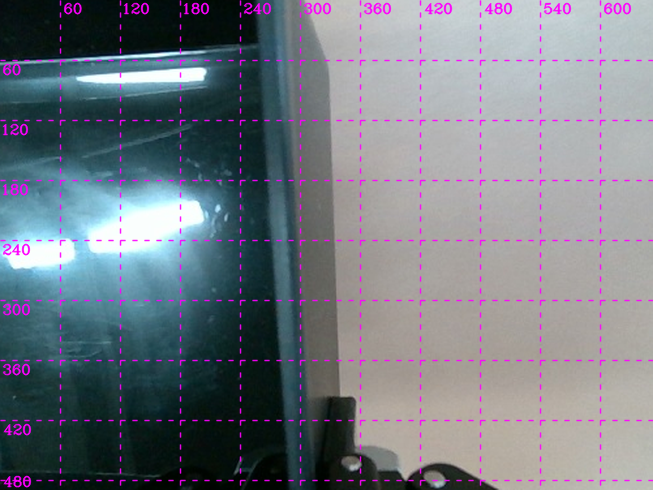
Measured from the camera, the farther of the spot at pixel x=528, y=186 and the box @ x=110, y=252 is the spot at pixel x=528, y=186.
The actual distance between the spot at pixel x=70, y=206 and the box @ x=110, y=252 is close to 0.023 m.
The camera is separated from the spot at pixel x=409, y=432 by 0.402 m.
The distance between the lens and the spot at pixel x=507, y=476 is 0.409 m.
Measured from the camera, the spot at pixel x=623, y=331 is 0.374 m away.
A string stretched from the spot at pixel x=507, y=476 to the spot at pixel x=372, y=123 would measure 0.308 m.
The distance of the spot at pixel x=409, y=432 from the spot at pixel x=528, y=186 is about 0.213 m.
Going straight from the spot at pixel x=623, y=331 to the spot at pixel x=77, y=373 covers 0.369 m.
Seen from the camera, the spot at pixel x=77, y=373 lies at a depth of 0.211 m.
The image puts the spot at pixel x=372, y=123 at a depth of 0.343 m.
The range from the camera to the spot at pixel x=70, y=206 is 0.198 m.
